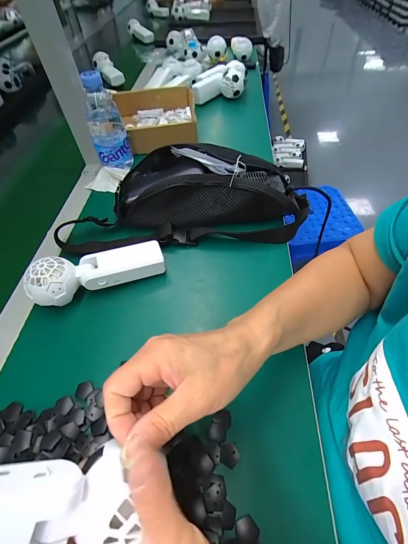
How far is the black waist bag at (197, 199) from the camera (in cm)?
41.9
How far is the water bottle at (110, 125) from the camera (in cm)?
48.6
